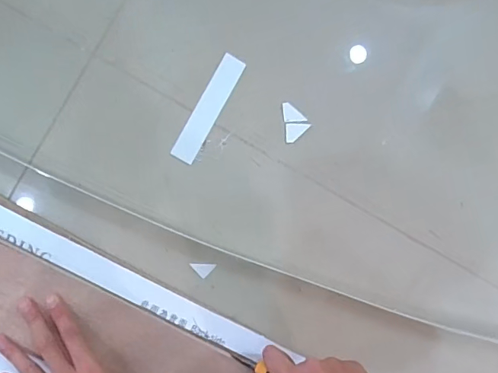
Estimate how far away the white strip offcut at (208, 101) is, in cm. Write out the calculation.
Endpoints: (236, 58), (180, 160)
Actual span ≈ 12.8 cm
Span in pixels = sqrt((236 - 180)^2 + (160 - 58)^2) = 116 px
Focal length ≈ 430 px
Distance from the camera = focal length * actual span / span in pixels = 430 * 12.8 / 116 = 47.4 cm
